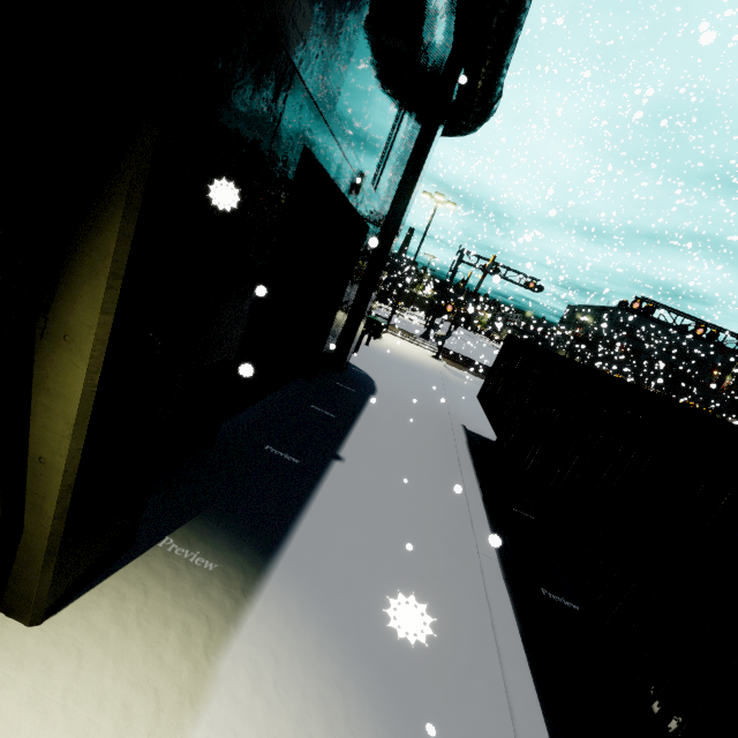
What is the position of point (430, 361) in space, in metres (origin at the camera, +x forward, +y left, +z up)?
(23.02, -3.85, 0.47)

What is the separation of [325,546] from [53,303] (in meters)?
3.85

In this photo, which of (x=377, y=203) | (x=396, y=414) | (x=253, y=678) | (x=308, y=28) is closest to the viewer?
(x=253, y=678)

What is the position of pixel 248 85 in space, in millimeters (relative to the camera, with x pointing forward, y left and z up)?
(2484, 811, 1906)

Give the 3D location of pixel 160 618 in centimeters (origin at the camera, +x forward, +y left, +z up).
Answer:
(313, 177, -212)

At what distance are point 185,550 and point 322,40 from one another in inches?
222

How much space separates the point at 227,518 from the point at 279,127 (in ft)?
14.7

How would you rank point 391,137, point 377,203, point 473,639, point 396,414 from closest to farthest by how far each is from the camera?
point 473,639 → point 391,137 → point 377,203 → point 396,414

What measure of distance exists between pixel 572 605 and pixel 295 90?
26.9 feet

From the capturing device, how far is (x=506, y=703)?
362 cm

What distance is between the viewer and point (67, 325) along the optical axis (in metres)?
2.21

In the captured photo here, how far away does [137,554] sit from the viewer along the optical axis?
11.8 ft

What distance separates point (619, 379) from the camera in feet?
16.7

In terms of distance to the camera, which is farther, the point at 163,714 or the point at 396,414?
the point at 396,414

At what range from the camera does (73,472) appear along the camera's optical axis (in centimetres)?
245

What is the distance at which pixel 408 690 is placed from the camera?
3.38 m

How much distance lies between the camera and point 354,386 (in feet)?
38.2

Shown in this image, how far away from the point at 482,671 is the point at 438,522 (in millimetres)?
2403

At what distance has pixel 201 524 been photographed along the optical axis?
13.8 ft

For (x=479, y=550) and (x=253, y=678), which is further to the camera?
(x=479, y=550)

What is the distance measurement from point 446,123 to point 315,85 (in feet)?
29.1

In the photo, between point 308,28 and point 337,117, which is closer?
point 308,28

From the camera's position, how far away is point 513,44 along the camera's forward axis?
297 inches
